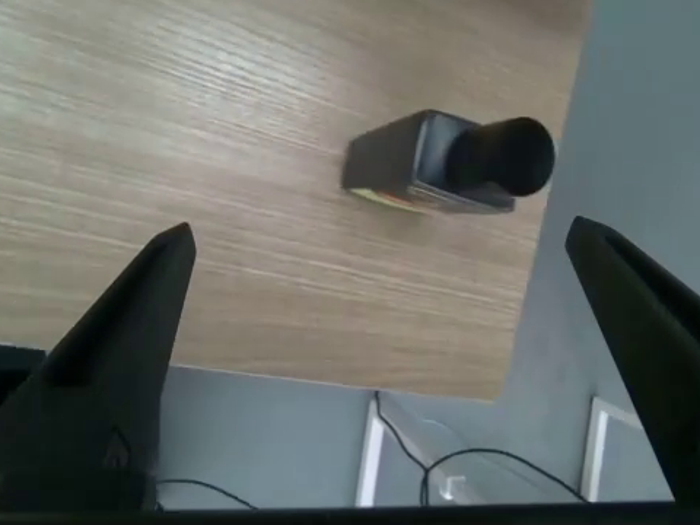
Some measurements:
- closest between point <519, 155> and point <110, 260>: Point <519, 155>.
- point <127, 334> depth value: 86 mm.
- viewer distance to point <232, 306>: 291 mm.
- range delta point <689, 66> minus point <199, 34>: 1176 mm.
